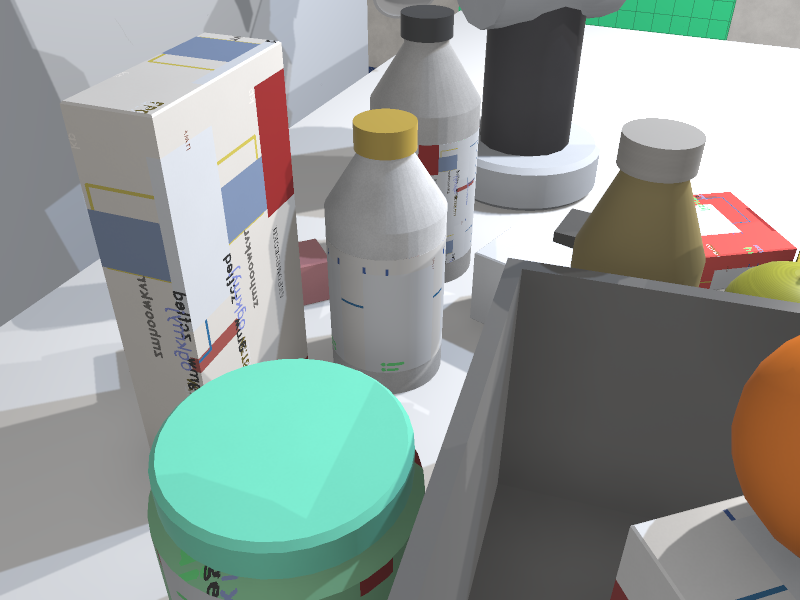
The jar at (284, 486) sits 212 mm from the camera.
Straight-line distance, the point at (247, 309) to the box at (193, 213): 65 mm.
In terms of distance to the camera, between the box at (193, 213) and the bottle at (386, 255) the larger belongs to the bottle.
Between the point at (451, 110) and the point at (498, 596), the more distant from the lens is the point at (451, 110).
